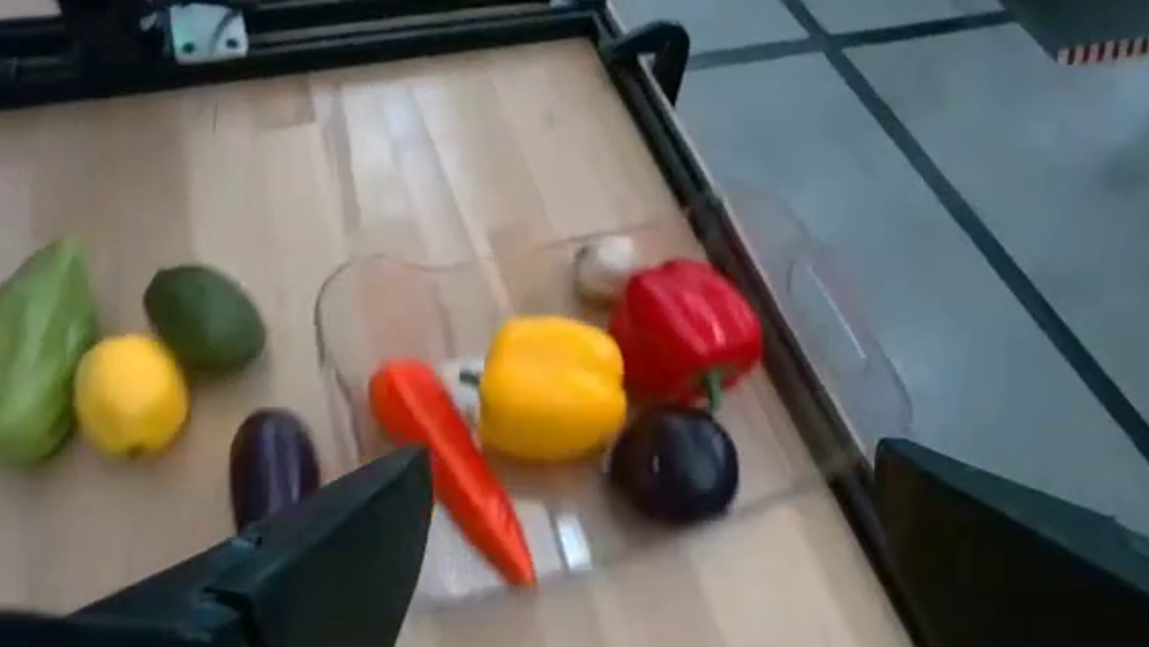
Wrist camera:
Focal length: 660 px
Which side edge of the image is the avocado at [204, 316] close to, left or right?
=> Left
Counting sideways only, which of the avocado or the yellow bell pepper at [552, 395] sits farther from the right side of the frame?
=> The avocado
